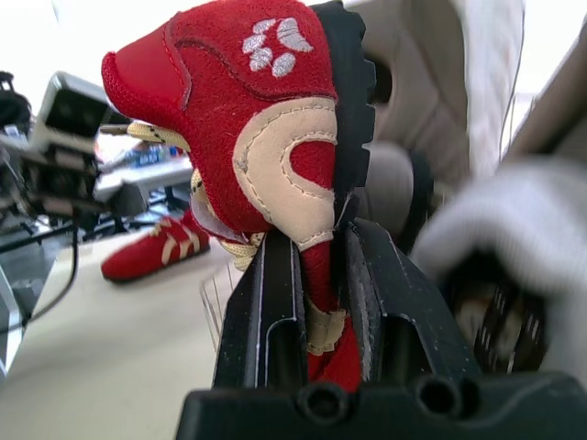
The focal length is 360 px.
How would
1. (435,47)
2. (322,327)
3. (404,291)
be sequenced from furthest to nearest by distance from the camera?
(435,47), (322,327), (404,291)

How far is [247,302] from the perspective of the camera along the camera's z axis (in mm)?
67

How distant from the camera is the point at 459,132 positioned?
221mm

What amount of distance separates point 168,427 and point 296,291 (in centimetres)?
28.5

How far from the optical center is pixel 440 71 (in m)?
0.207

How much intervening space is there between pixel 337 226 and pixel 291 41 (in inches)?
1.74

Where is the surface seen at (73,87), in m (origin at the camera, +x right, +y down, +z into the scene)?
(-0.174, -0.104, 0.275)

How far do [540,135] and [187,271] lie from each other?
47.7 centimetres

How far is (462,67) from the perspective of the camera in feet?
0.690

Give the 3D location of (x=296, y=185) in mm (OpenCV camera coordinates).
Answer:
(0, -8, 80)

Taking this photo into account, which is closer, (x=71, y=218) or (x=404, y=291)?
(x=404, y=291)

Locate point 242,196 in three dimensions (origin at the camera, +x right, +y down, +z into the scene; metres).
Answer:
(-0.012, -0.005, 0.081)

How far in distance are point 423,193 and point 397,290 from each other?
129mm

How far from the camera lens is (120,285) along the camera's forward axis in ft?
1.642

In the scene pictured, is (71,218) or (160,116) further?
(71,218)

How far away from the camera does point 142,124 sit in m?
0.093

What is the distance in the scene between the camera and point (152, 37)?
83 millimetres

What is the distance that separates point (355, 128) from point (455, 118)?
6.27 inches

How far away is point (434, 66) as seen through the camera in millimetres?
206

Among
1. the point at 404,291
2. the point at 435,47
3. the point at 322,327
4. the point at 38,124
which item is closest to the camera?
the point at 404,291

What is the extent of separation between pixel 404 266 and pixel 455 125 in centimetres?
17.9

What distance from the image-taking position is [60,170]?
0.917 ft

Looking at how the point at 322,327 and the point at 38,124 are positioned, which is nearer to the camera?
the point at 322,327
